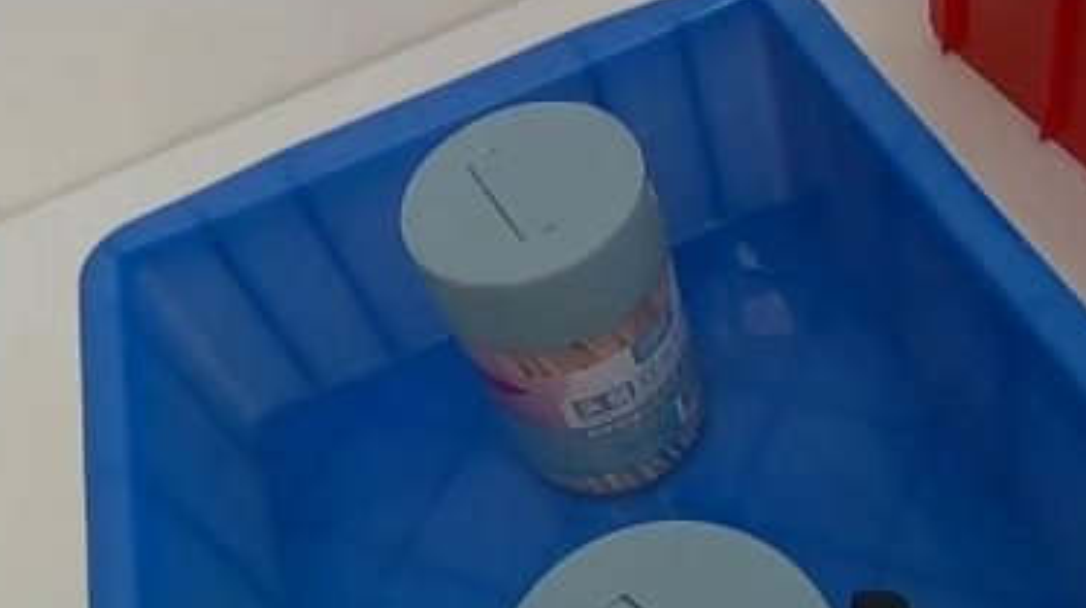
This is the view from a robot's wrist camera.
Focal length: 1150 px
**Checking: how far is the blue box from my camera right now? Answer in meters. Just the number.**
0.249

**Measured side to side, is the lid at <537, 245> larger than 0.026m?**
Yep

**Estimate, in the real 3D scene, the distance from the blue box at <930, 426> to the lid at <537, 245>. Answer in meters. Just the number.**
0.104

